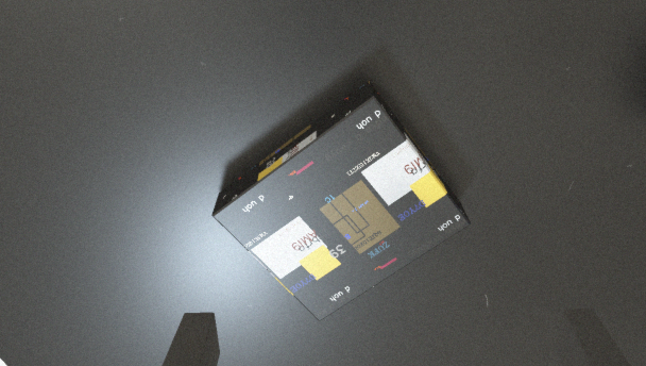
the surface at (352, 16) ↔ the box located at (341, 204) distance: 3.2 inches
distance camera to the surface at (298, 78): 10.2 inches
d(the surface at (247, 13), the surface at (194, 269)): 5.2 inches
